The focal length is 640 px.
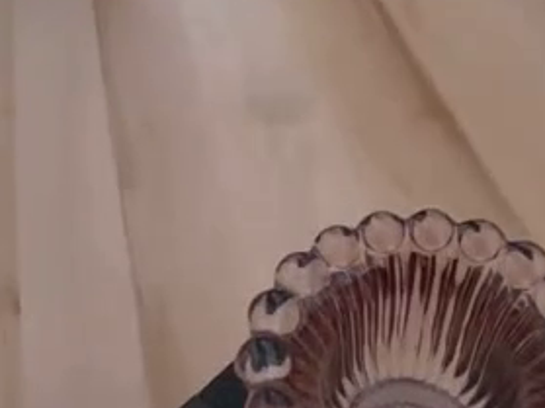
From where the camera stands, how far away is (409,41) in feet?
0.913

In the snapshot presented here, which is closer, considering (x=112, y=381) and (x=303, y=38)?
(x=112, y=381)

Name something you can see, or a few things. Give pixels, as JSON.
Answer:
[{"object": "pinkish glass candle stick holder", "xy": [424, 373]}]

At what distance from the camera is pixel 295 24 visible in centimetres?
30.5

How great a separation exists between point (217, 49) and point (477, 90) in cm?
12.6

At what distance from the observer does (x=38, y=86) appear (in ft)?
1.085

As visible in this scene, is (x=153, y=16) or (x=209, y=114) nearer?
(x=209, y=114)

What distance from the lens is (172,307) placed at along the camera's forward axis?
232 millimetres

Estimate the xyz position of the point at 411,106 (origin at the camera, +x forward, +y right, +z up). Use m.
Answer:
(0.256, 0.057, 0.040)

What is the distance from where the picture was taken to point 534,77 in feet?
0.811

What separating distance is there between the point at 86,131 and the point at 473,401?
0.255 m

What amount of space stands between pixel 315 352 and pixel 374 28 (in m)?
0.239

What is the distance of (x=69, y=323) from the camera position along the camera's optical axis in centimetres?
24.1

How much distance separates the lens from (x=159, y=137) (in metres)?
0.285

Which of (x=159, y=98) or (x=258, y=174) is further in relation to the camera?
(x=159, y=98)

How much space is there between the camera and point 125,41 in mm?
333

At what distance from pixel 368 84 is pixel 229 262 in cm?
9.7

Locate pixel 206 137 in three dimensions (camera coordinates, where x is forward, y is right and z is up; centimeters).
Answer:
(27.8, -2.8, 2.8)
